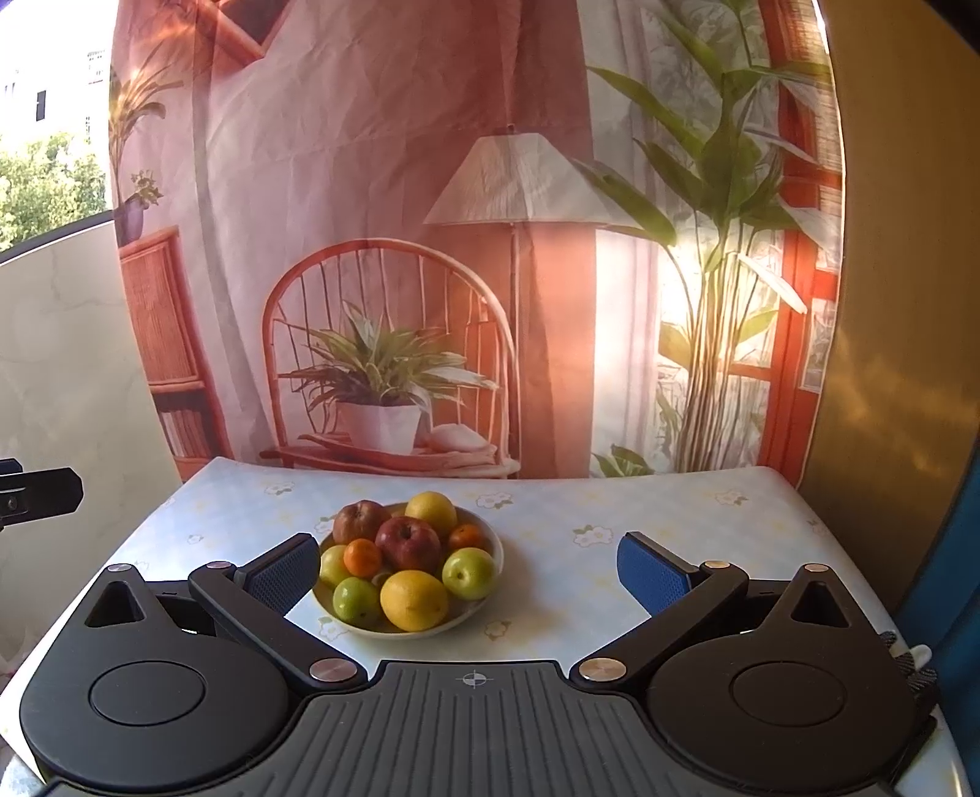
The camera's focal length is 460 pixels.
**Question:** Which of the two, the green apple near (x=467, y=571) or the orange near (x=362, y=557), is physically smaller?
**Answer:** The orange.

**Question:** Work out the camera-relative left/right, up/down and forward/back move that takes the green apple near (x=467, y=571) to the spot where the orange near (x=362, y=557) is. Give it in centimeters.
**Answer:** Left: 9.3 cm / up: 0.6 cm / forward: 1.3 cm.

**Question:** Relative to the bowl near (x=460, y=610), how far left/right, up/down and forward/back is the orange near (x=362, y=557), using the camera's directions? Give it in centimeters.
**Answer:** Left: 8.7 cm / up: 4.6 cm / forward: 0.3 cm.

